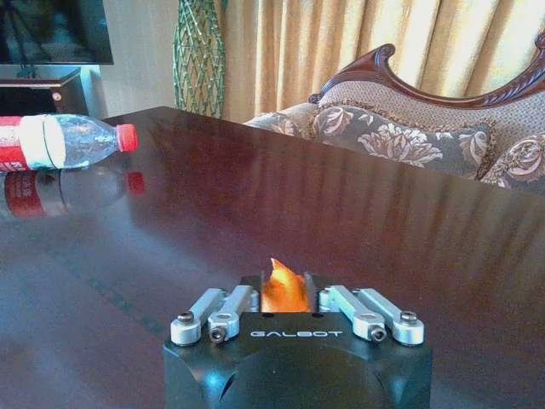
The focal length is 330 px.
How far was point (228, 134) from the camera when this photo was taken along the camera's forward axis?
52.4 cm

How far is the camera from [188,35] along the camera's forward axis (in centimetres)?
178.7

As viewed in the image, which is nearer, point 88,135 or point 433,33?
point 88,135

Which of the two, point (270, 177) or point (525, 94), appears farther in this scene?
point (525, 94)

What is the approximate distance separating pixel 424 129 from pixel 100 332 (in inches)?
54.35

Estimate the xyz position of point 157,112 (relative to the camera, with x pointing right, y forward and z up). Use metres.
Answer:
(-0.215, 0.640, 0.183)

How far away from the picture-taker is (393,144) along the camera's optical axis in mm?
1313

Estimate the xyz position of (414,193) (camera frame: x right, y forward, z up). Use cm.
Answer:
(16.0, 36.5, 1.4)

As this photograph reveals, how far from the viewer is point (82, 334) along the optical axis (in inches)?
7.87

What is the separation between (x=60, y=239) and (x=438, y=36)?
207.1 cm

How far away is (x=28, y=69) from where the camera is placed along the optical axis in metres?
2.05

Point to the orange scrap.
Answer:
[283,290]

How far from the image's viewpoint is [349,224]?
1.012ft

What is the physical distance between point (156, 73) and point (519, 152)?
2.43 m

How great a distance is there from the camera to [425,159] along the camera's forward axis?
126.2 centimetres

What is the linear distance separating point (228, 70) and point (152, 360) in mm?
2657

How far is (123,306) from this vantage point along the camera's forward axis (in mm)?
219
